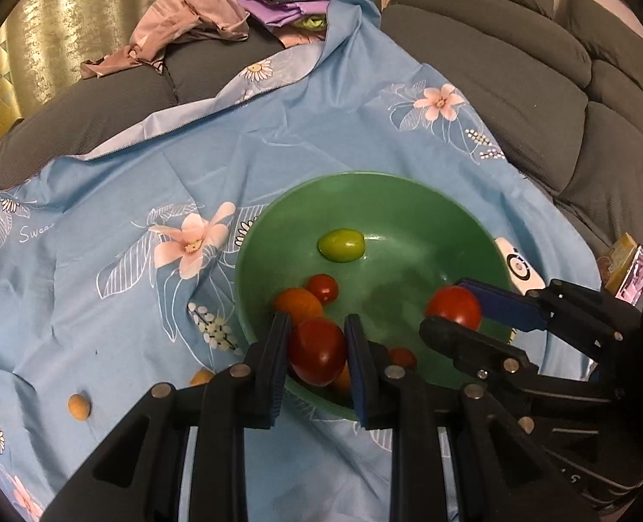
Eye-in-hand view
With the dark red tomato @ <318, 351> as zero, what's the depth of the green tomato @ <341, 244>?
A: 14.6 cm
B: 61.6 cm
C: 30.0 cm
A
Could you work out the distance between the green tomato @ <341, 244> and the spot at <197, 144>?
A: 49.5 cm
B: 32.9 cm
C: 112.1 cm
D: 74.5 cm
B
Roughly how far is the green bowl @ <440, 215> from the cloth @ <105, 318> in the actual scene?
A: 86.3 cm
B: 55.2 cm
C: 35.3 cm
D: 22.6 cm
C
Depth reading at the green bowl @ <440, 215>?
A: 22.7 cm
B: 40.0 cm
A
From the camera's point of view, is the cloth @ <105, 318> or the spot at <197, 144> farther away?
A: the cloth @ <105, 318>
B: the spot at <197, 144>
B
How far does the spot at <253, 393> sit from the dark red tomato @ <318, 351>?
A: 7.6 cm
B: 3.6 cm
B
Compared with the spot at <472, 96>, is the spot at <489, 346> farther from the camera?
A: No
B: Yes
A
